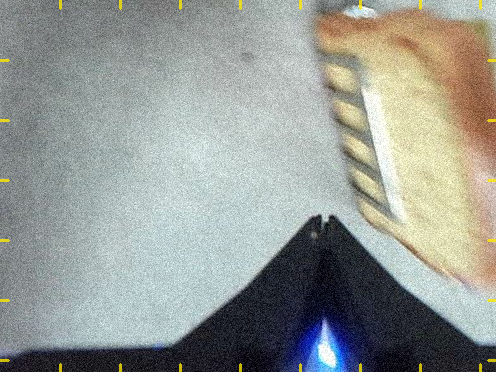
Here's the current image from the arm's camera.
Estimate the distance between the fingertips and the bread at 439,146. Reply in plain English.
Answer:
The straight-line distance between the gripper tips and the bread at 439,146 is 3.4 inches.
